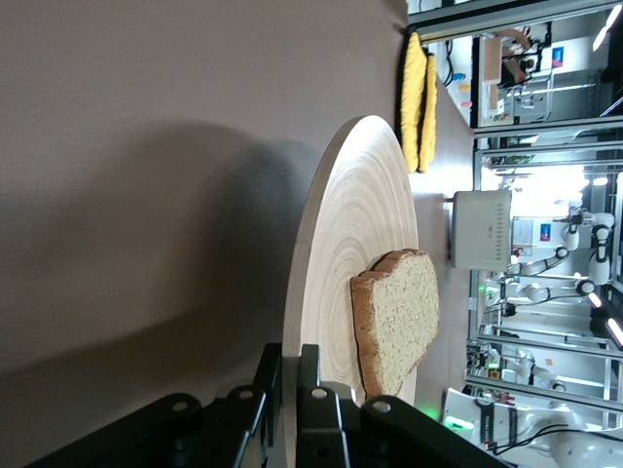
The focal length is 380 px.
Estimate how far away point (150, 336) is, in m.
0.205
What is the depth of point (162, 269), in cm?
21.1
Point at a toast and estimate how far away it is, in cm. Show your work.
Pixel: (399, 312)
Edge pixels: (391, 252), (402, 385)
Span in pixels = √((402 - 391)² + (385 - 252)²) = 133 px
Physical span ≈ 11.7 cm
Depth = focal length · physical span / span in pixels = 380 · 11.7 / 133 = 33.4 cm
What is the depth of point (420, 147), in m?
0.685
